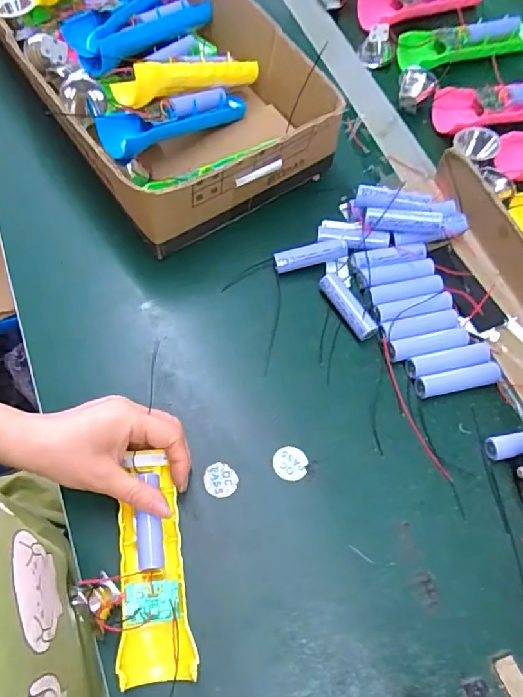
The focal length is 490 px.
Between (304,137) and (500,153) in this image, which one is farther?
(500,153)

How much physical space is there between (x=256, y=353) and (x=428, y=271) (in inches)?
6.75

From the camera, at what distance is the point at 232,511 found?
0.367 metres

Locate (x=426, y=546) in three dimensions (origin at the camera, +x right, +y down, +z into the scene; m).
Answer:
(0.121, 0.151, 0.369)

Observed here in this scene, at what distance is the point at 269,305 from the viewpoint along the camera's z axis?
0.463 m

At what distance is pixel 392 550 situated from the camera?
0.365 m

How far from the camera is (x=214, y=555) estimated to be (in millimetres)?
350

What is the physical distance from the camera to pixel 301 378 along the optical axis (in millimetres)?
429

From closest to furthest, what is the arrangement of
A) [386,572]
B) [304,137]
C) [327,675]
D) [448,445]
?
[327,675]
[386,572]
[448,445]
[304,137]

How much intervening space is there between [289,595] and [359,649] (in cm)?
5.8

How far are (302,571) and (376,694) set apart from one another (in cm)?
9.0

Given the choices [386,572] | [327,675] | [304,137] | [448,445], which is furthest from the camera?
[304,137]

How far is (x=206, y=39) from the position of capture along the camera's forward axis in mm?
600

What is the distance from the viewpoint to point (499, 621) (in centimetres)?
34.7

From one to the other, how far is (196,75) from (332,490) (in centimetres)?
40.7

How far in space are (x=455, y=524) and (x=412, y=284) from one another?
20.7cm

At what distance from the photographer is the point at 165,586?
0.312 meters

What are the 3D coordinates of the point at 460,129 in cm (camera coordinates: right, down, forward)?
(20.0, -21.8, 56.7)

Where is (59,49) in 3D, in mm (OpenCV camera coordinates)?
(-211, -301, 526)

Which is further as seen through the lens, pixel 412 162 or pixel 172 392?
pixel 412 162

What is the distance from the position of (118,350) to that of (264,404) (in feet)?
0.454

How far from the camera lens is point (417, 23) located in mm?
663

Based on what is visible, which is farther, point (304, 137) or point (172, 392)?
point (304, 137)
